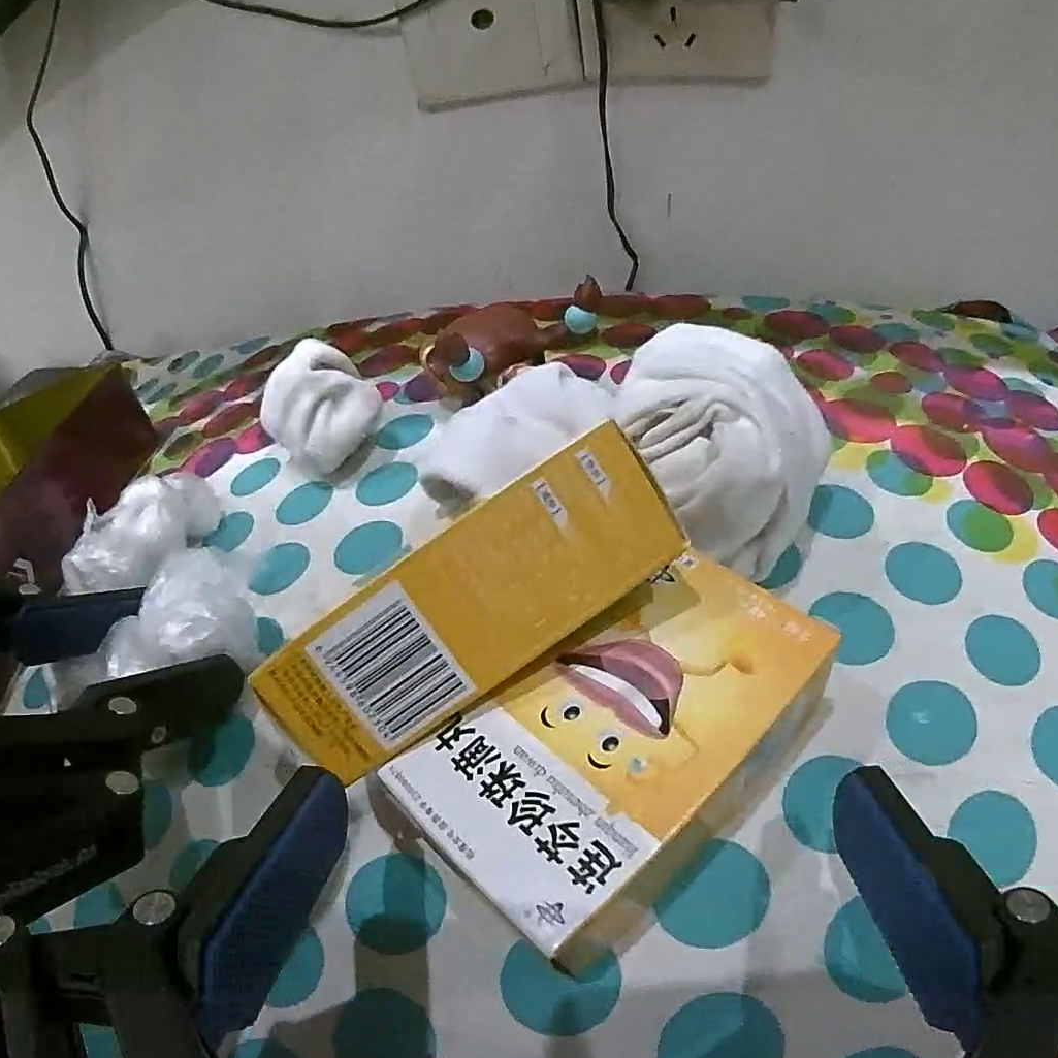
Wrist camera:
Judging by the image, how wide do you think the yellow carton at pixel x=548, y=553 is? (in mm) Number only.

29

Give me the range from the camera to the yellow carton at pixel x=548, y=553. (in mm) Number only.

114

